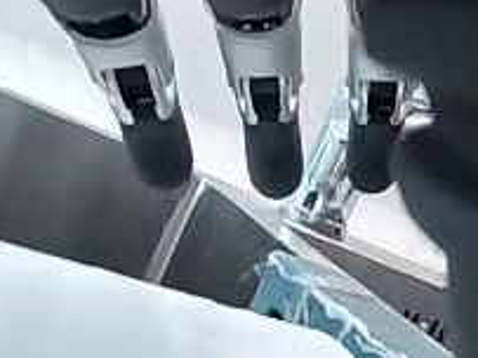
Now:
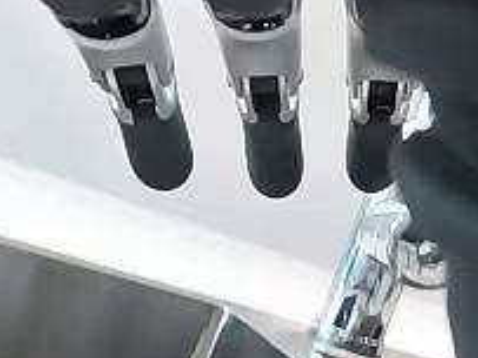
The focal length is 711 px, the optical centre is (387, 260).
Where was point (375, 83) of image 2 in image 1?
on the gripper
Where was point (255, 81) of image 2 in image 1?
on the gripper
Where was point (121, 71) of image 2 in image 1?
on the gripper
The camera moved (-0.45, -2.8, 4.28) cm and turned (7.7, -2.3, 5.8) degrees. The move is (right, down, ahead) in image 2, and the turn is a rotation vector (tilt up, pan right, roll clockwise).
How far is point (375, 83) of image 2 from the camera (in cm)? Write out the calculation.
Match in image 1: it moves with the camera, so can't triangulate
Depth ≈ 15.9 cm
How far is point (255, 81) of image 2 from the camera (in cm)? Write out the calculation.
Match in image 1: it moves with the camera, so can't triangulate
Depth ≈ 15.5 cm
